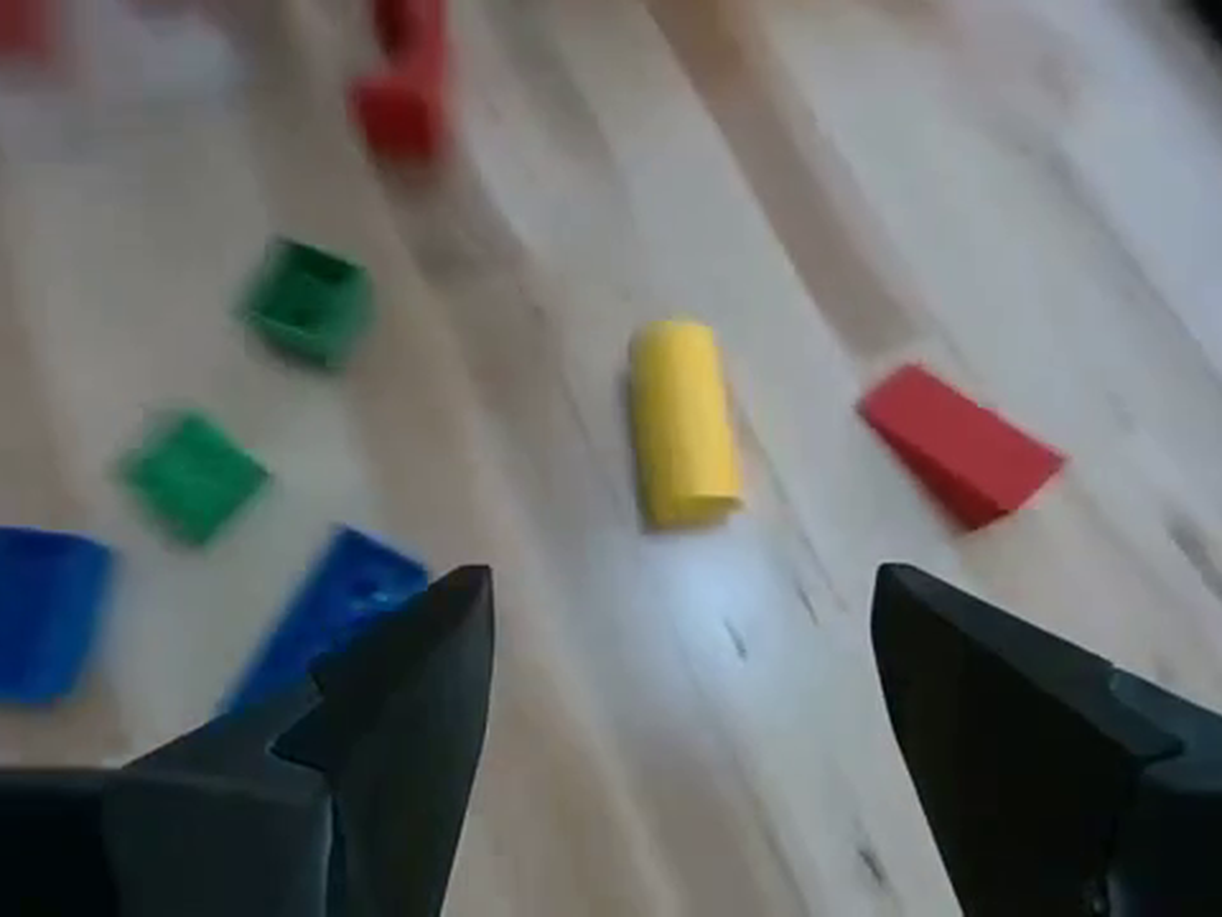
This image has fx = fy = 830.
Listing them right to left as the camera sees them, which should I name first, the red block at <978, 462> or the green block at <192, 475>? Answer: the red block
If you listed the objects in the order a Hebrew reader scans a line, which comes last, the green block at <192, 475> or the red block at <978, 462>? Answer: the green block
